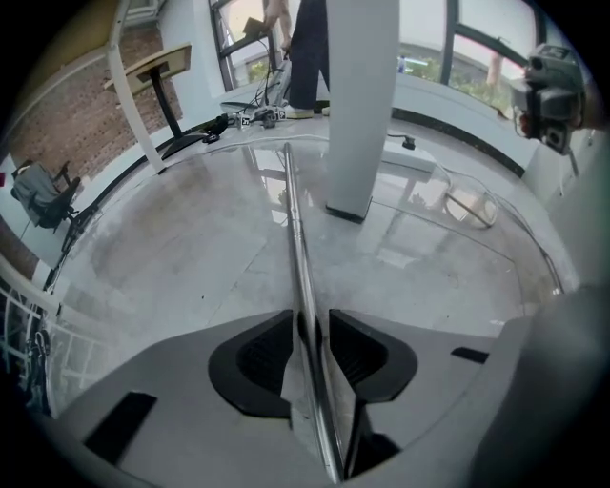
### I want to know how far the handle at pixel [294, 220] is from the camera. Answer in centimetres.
About 17.1 centimetres

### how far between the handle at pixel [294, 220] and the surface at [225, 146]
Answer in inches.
About 22.0 inches

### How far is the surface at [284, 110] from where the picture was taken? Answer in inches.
About 21.7 inches

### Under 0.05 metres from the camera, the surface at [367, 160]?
No

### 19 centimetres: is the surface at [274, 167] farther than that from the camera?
Yes

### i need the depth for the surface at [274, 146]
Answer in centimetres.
About 38.1 centimetres

